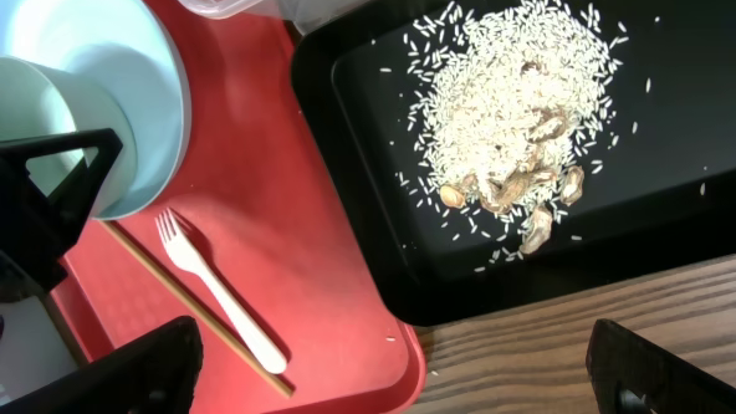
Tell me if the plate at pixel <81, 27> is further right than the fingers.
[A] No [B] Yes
A
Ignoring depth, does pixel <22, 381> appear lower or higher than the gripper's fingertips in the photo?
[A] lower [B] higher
A
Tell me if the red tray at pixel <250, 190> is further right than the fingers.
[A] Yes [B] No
B
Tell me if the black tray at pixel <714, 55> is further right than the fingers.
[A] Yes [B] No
A
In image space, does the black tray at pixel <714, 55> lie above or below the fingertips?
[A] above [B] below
A
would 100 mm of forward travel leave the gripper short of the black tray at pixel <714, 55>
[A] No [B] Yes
B
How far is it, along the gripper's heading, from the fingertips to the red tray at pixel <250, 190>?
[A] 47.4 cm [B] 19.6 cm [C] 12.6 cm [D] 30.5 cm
B
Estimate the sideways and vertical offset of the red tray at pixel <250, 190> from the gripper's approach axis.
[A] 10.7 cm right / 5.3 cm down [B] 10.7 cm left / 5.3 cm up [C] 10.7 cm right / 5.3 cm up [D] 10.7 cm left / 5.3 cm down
D
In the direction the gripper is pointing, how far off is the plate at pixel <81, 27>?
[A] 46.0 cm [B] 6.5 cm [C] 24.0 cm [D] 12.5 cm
C
